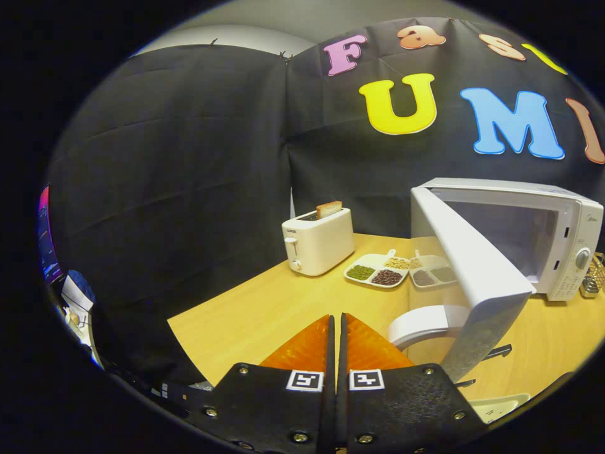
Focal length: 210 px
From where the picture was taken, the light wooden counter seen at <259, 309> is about 44.8 cm away.
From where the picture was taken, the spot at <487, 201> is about 24.1 cm away.
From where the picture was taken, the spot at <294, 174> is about 100.3 cm away.
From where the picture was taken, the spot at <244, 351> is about 31.2 cm away.
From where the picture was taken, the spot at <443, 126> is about 50.4 cm away.
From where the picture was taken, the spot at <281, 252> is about 102.6 cm away.
